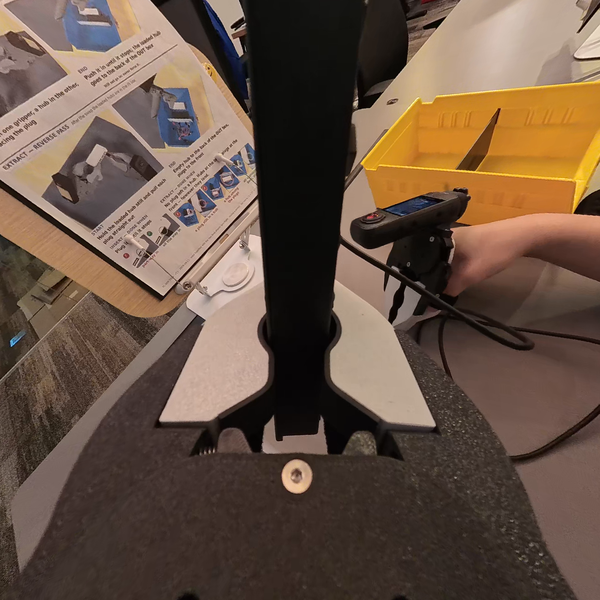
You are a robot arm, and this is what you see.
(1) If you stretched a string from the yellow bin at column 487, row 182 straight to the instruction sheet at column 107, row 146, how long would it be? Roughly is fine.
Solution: About 19 inches
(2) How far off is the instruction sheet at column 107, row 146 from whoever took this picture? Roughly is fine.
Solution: About 12 inches
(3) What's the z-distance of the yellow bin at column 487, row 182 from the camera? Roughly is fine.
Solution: About 13 inches
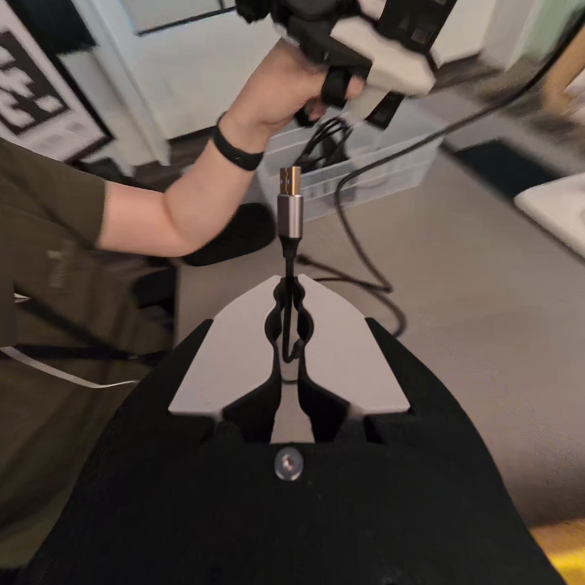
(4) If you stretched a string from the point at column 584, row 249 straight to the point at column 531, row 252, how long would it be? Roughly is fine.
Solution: About 2 inches
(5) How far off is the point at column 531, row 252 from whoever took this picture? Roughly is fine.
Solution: About 14 inches
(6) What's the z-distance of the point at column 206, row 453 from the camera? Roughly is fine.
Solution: About 2 inches
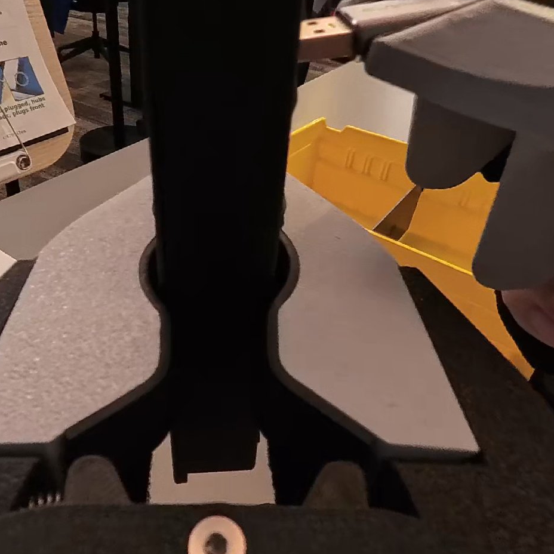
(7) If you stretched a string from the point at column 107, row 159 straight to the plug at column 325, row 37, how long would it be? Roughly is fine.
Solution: About 25 inches
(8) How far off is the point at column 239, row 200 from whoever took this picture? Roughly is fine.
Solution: About 3 inches
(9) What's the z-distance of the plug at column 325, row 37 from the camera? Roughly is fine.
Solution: About 3 inches
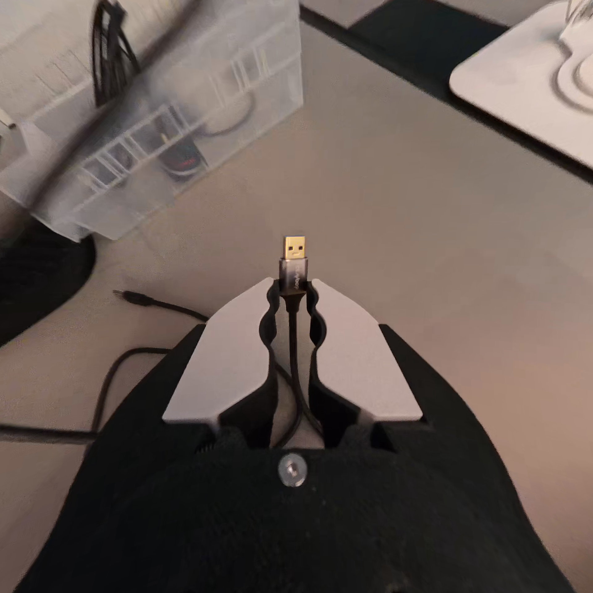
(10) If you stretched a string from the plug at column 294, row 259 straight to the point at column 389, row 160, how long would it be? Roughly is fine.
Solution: About 7 inches
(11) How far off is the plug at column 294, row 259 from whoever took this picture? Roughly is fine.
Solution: About 5 inches
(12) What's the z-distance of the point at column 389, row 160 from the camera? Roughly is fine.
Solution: About 9 inches
